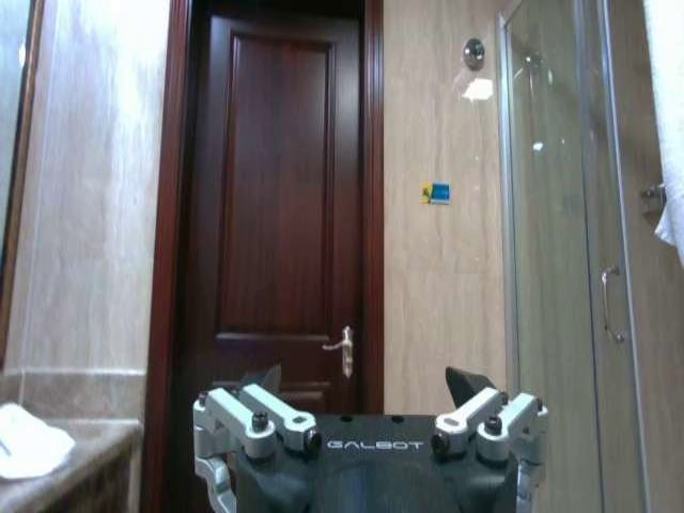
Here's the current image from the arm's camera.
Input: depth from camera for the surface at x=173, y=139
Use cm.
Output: Approximately 118.5 centimeters.
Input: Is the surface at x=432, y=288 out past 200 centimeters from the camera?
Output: No.
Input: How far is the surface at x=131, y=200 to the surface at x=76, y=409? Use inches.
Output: Straight line: 20.4 inches.
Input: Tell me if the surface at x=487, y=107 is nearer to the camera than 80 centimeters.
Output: No.
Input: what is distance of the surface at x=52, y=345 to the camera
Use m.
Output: 1.090 meters from the camera.
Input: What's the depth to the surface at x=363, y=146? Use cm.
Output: 130.6 centimeters from the camera.
